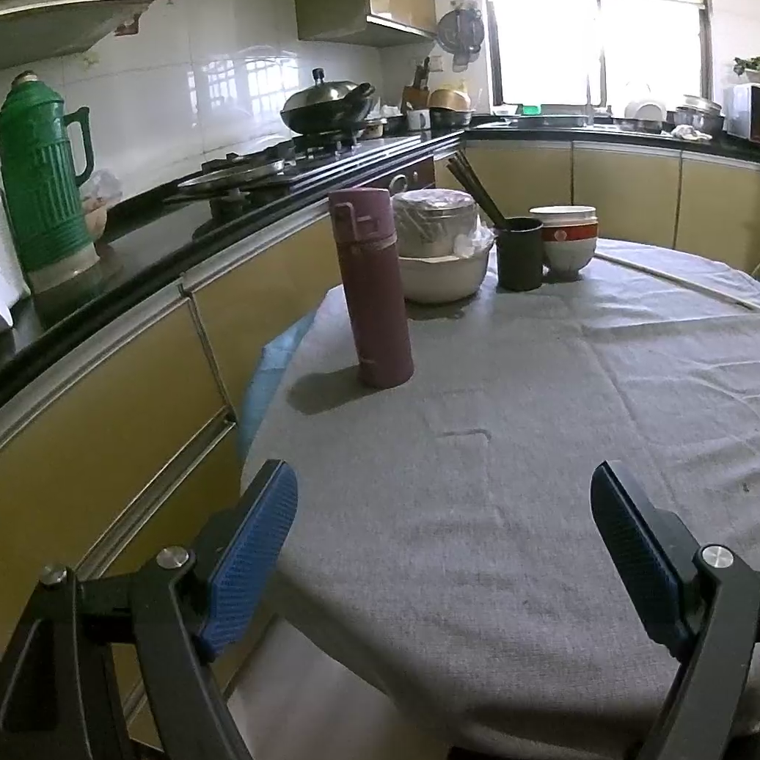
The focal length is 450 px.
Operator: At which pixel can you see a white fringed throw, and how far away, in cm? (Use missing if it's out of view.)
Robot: missing
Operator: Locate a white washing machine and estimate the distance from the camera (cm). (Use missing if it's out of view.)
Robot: missing
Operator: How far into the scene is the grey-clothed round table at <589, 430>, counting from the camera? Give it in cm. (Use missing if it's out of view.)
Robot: 42.5
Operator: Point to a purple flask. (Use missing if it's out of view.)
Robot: <373, 290>
